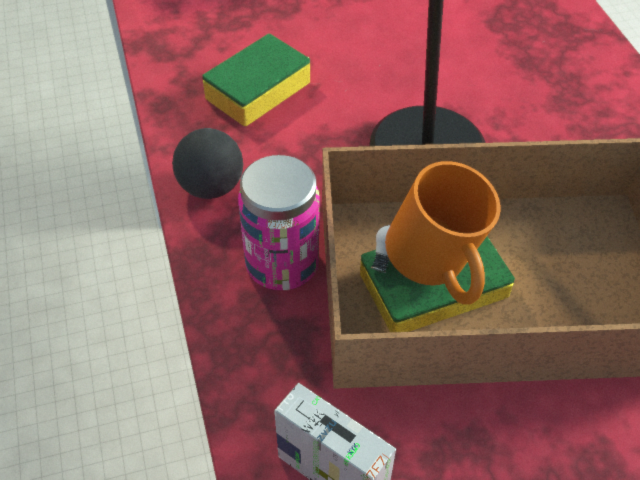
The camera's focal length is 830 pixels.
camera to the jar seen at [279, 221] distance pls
658 millimeters.
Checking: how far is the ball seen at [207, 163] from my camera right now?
749 millimeters.
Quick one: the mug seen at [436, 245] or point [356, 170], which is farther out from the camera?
Point [356, 170].
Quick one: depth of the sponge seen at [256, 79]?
857 millimeters.
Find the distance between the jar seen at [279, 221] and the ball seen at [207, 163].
127 millimeters.
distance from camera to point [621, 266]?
747 millimeters.
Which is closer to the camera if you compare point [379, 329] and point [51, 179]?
Point [379, 329].
